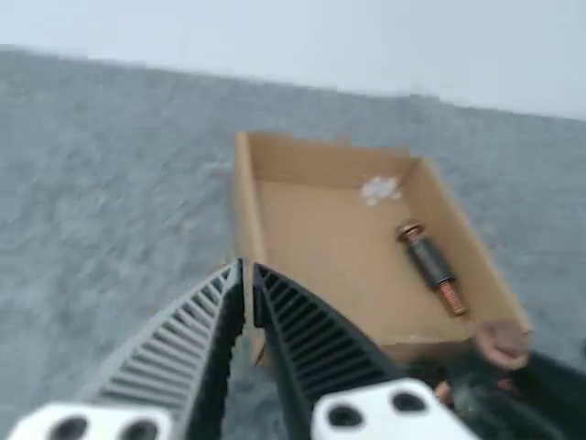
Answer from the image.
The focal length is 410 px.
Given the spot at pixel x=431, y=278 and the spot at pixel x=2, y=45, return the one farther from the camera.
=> The spot at pixel x=2, y=45
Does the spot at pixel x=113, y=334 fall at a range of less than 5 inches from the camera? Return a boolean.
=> False
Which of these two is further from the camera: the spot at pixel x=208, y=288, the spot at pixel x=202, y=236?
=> The spot at pixel x=202, y=236
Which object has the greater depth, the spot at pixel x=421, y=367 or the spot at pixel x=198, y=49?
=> The spot at pixel x=198, y=49
